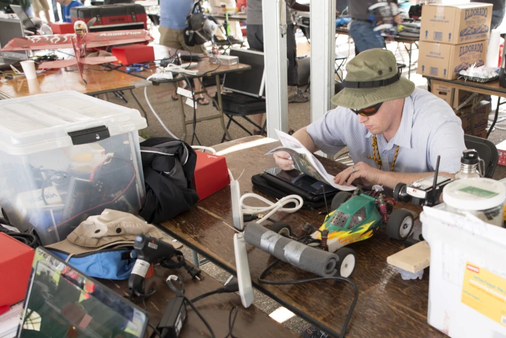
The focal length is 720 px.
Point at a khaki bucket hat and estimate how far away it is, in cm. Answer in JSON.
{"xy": [372, 81], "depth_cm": 246.2}
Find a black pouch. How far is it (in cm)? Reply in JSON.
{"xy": [290, 190], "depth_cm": 238.9}
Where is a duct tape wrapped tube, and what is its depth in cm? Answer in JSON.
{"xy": [291, 250], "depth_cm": 196.0}
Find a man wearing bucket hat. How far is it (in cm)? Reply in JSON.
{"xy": [384, 126], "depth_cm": 257.8}
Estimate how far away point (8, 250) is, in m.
1.976
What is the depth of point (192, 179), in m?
2.393
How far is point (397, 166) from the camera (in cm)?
269.8
